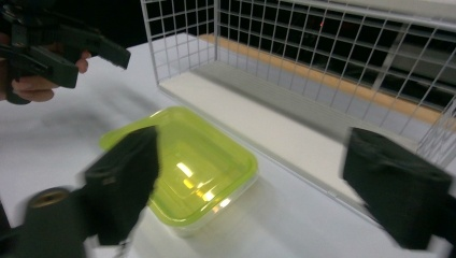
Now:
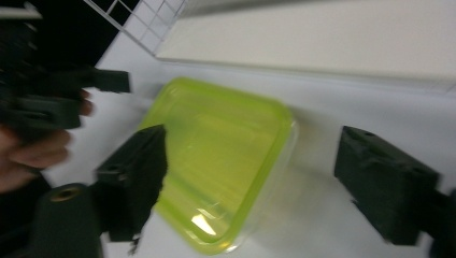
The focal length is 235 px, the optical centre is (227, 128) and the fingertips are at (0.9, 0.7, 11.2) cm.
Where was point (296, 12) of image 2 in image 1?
[272, 116]
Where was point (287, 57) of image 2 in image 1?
[258, 137]
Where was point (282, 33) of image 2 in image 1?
[259, 122]
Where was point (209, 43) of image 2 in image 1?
[207, 100]
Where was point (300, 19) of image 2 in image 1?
[273, 121]
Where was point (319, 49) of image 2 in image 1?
[279, 143]
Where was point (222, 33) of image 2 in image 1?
[219, 99]
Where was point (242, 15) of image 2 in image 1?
[237, 97]
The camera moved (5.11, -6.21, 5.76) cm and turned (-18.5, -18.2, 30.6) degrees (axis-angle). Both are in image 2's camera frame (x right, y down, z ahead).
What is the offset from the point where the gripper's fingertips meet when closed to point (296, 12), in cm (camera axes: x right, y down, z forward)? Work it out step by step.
Match in image 1: (272, 116)
Lens distortion: small, but the shift is too small to rely on once the turn is undone
Depth by eye ≈ 23.5 cm
Right of the camera ≈ 6.9 cm
Down from the camera ≈ -11.8 cm
Offset = (right, down, depth) - fingertips = (6.9, -11.8, 23.5) - (0.9, 0.7, 11.2) = (6.0, -12.5, 12.3) cm
Between the fingers? no
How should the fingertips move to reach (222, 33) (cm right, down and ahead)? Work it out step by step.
Match in image 1: (219, 99)
Lens distortion: small
With the camera's turn undone = (219, 99) rotated by (18.5, 18.2, -30.6) degrees = (257, 5)
Shift in x = 257 - 222 = 35 px
Pixels from centre = 257 - 227 = 30 px
Depth = (focal length · move right - pixels from centre · move ahead) / shift = (235 · 5.11 - 30 · 5.76) / 35 = (1200.85 - 172.8) / 35 = 1028.05 / 35 = 29.4 cm
Right of the camera = (x - centre x) · depth / focal length = (222 - 227) · 29.4 / 235 = -0.6 cm
Down from the camera = (y - centre y) · depth / focal length = (33 - 128) · 29.4 / 235 = -11.9 cm
Offset = (right, down, depth) - fingertips = (-0.6, -11.9, 29.4) - (0.9, 0.7, 11.2) = (-1.5, -12.6, 18.2) cm
Between the fingers? no
